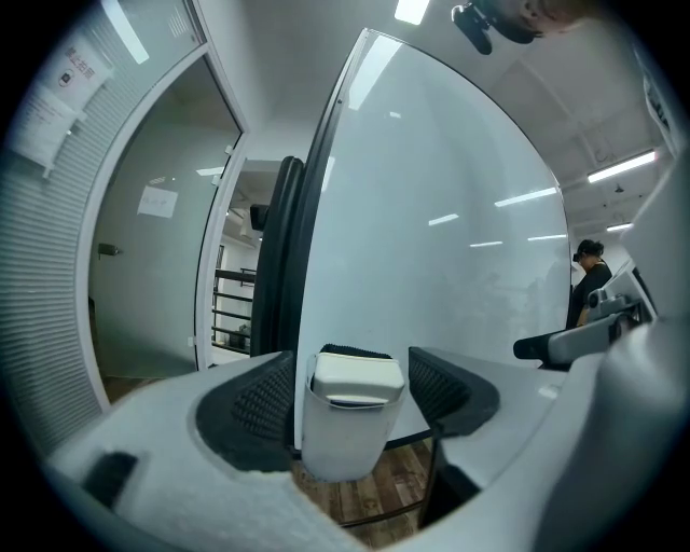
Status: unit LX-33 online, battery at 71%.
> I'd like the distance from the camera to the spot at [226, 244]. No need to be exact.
Close to 367 cm.
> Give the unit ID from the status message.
LX-33
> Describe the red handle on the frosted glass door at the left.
The door handle isn't red; it's dark.
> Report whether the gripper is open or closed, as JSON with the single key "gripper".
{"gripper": "closed"}
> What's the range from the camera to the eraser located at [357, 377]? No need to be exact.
About 7 cm.
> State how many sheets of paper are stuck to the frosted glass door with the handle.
One sheet.
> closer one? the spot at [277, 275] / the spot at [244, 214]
The closer one is the spot at [277, 275].
